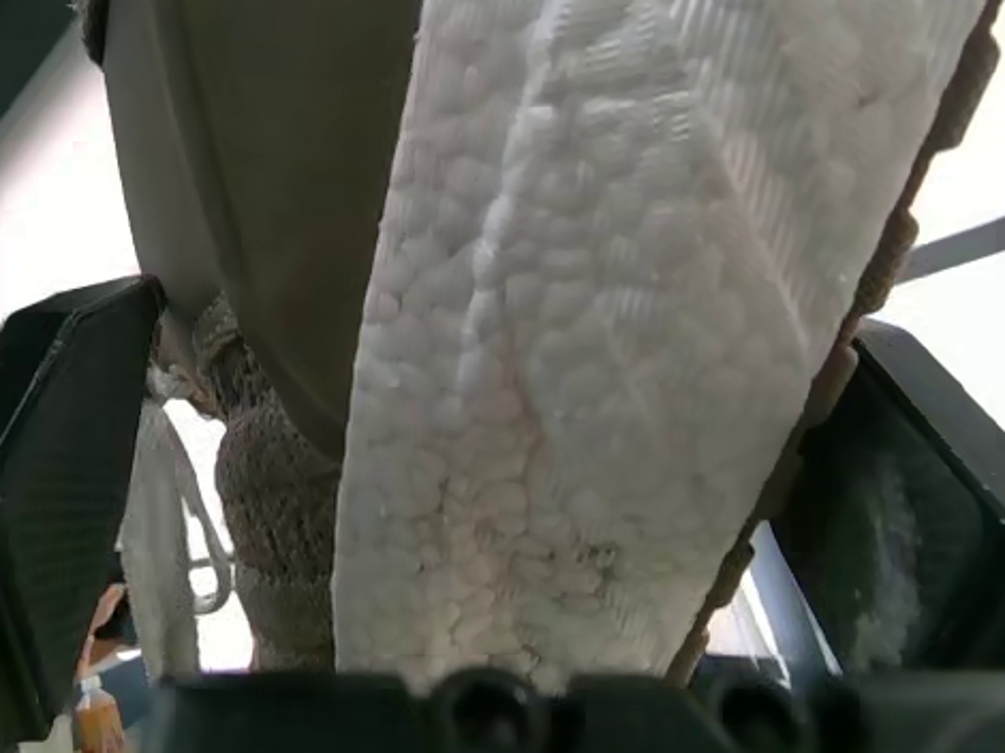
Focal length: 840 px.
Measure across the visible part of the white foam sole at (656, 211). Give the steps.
Real span ≈ 3.9 cm
Edges: (394, 166), (872, 249)
Span in the image = √((872 - 394)² + (249 - 166)²) = 485 px
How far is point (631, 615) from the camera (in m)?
0.074
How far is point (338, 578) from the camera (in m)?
0.076
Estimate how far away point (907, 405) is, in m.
0.069
